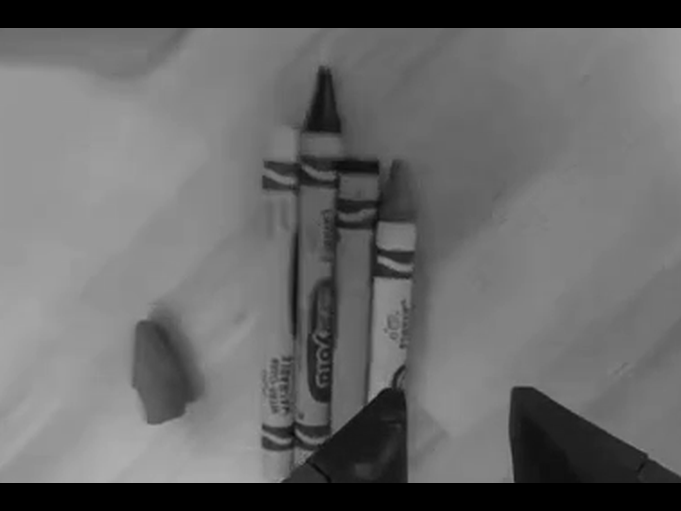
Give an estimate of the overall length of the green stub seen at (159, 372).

Roughly 2.4 cm.

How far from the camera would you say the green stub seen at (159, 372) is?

Roughly 13.3 cm.

